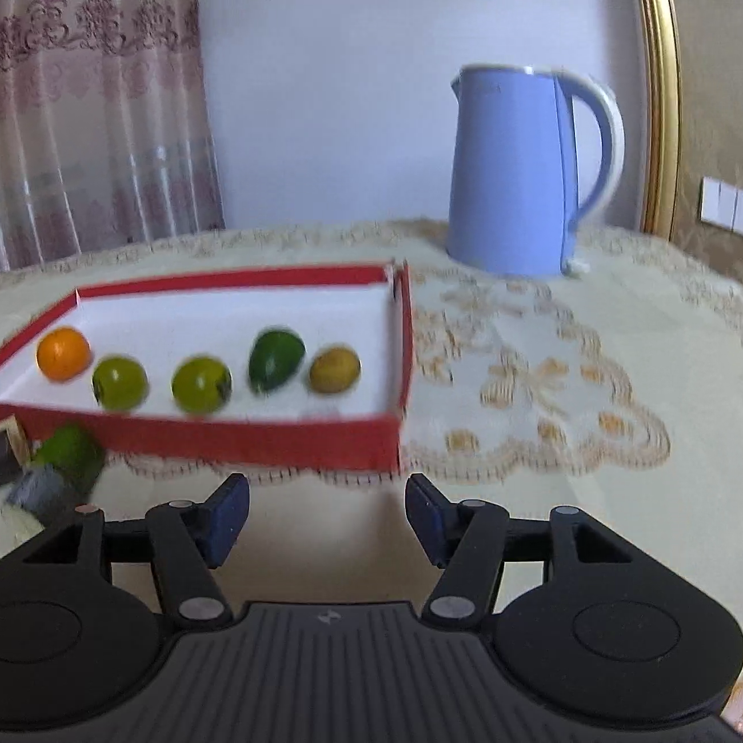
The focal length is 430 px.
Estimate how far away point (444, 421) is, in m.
0.225
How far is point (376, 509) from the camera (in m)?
0.179
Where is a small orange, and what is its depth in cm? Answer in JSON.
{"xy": [63, 353], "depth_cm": 26.8}
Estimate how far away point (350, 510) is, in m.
0.180
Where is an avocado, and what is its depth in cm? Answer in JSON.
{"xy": [274, 360], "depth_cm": 24.5}
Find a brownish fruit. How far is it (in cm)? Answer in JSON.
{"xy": [333, 369], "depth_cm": 23.4}
